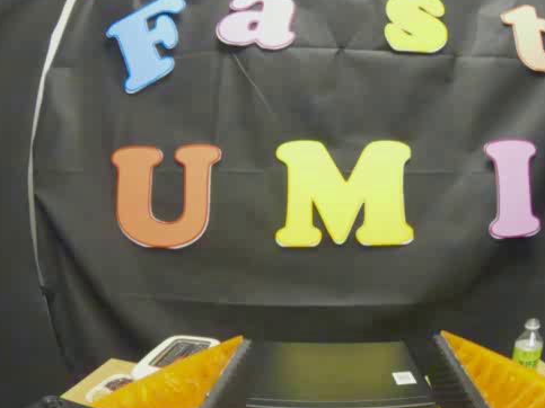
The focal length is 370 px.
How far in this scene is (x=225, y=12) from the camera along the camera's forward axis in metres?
1.016

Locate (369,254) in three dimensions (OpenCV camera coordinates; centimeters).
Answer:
(23.5, 14.2, 87.6)

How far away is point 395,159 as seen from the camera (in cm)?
90.9

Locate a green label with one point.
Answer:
[526, 360]

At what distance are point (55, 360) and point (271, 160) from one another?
3.150ft

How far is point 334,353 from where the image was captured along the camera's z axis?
1.907 ft

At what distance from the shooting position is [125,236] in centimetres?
94.9

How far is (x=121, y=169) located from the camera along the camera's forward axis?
38.45 inches

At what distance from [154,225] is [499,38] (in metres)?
1.202

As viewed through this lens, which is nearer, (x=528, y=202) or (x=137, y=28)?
(x=528, y=202)

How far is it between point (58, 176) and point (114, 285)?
398 mm

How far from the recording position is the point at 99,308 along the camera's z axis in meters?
0.941

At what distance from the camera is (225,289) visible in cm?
90.4

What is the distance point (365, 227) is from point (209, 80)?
0.633 m

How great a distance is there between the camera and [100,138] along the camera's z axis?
0.996m

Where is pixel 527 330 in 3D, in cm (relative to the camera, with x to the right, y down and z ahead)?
(47.7, 28.7, 54.7)
